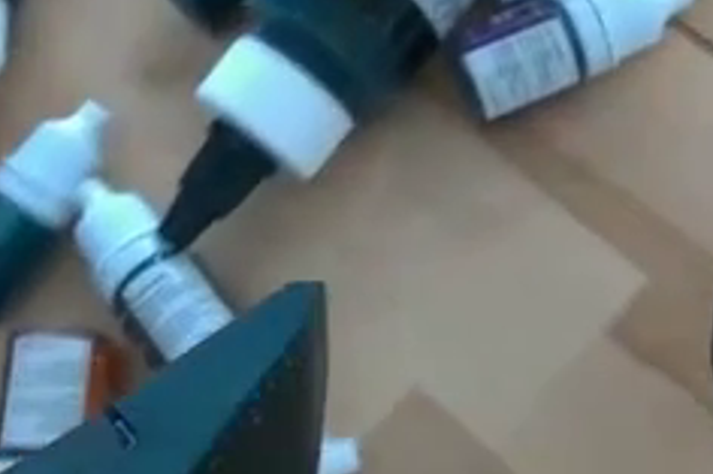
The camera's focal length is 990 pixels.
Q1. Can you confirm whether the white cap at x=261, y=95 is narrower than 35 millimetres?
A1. Yes.

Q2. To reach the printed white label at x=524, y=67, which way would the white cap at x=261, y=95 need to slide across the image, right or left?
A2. Right.

